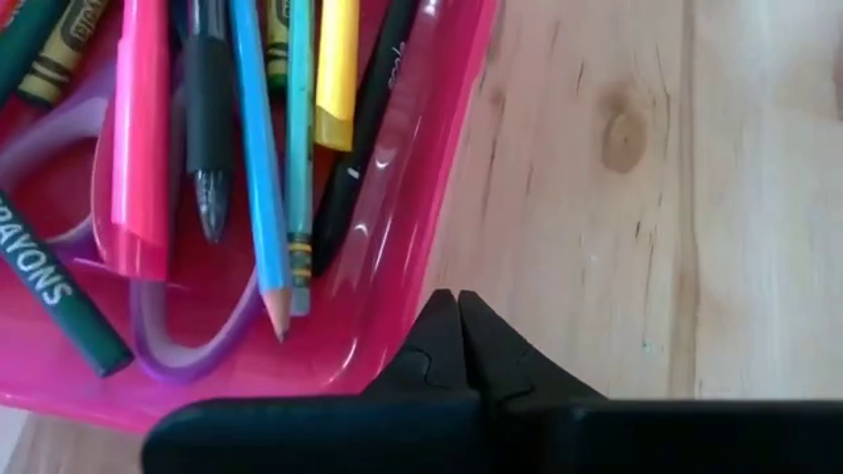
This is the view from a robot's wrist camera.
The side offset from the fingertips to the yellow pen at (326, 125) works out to 37 mm left.
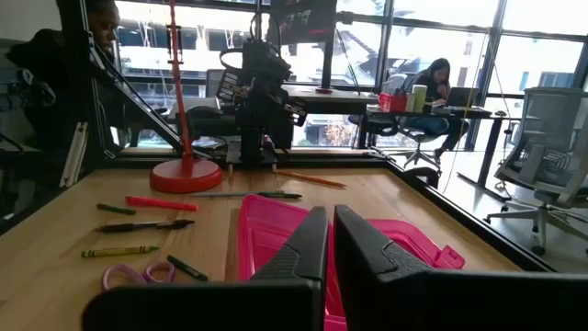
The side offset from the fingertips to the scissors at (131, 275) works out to 212 mm left.
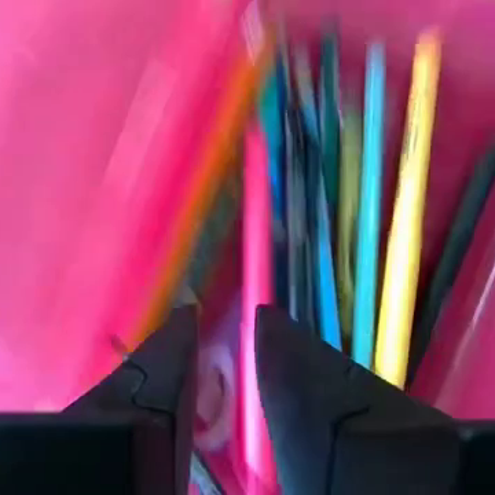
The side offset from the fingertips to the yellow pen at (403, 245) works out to 66 mm right.
